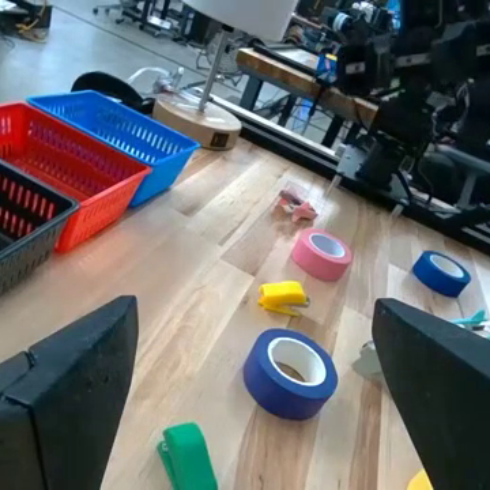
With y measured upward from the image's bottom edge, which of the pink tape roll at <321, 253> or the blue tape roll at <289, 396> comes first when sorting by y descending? The pink tape roll
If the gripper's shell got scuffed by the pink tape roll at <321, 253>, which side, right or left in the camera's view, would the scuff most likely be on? Right
